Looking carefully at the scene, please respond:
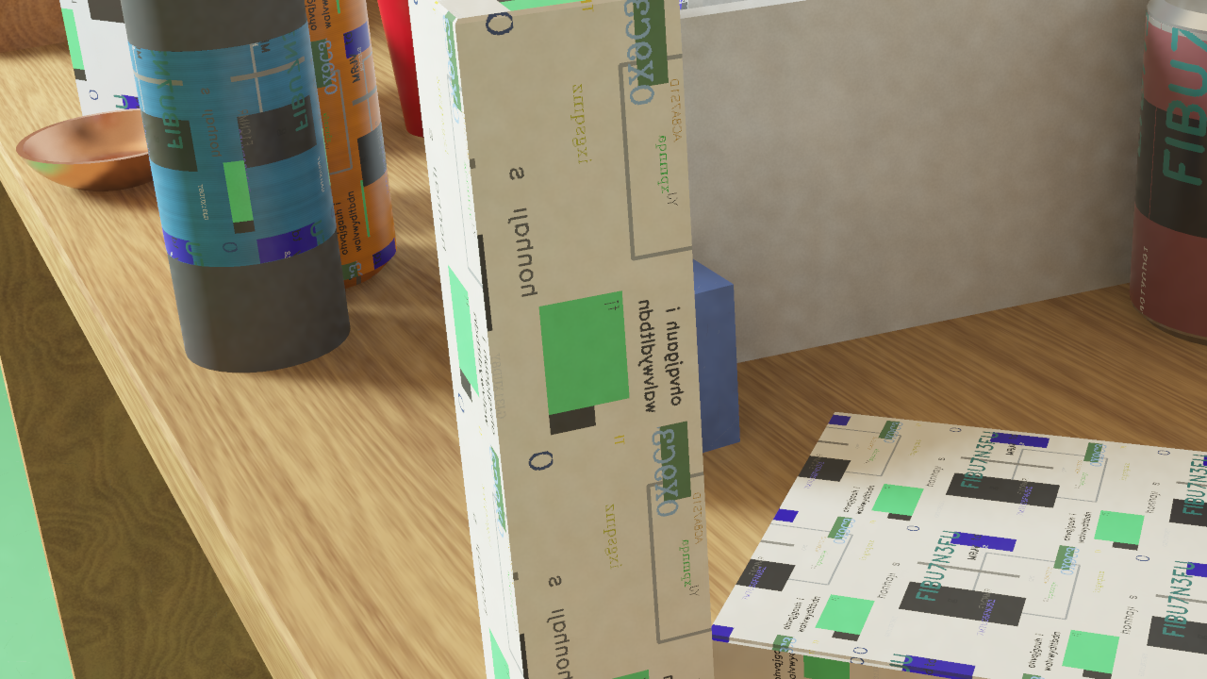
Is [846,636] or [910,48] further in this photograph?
[910,48]

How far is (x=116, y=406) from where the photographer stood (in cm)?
118.2

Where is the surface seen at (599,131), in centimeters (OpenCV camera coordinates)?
(-0.1, -3.8, 31.7)

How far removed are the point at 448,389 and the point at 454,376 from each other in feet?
0.699

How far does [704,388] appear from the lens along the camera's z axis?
518 mm

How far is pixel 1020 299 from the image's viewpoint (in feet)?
2.002

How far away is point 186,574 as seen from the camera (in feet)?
4.099

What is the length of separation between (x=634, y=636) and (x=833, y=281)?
9.71 inches

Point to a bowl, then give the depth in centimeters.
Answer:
(91,145), 84.0 centimeters

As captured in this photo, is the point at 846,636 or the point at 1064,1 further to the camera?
the point at 1064,1

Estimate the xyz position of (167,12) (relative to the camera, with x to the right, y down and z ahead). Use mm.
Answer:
(-140, -105, 553)

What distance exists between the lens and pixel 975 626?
408 millimetres

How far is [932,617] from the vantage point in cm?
41.3

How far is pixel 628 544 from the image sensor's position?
13.89 inches

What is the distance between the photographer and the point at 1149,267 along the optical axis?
1.889 ft

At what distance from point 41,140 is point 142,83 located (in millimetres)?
276

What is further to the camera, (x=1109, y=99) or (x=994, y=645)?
(x=1109, y=99)

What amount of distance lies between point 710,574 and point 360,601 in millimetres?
94
